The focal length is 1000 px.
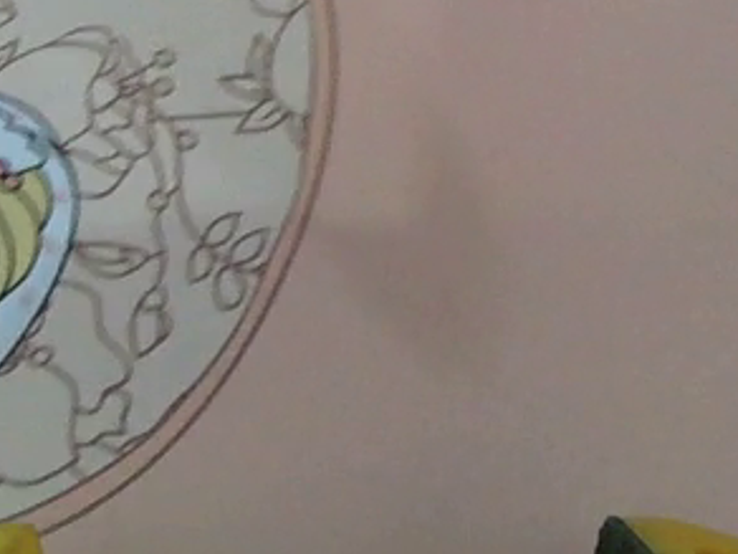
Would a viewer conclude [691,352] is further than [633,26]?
No

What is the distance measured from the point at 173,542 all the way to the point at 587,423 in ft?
0.268

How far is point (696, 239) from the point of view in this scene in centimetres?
20.6

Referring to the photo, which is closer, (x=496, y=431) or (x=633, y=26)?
(x=496, y=431)

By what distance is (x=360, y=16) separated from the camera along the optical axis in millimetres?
224

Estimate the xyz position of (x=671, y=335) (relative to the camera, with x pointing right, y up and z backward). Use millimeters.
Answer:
(59, -11, -200)

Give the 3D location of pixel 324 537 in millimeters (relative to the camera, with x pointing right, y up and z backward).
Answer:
(-8, -48, -189)

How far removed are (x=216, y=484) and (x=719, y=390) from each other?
98mm

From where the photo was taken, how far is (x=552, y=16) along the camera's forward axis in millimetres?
223

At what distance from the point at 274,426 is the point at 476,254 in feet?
0.176

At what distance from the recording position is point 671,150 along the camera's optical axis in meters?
0.212

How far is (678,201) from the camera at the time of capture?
0.209m

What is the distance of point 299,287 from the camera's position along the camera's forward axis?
0.204 m

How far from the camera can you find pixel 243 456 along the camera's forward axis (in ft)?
0.634

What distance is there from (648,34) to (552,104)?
0.028 meters

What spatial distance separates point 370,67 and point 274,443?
8.5 centimetres

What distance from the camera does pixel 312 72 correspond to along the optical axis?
0.705 ft

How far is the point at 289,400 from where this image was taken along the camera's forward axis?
0.645 ft

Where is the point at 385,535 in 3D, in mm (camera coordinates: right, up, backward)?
(3, -48, -189)

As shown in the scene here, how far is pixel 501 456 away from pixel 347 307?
4.2 centimetres
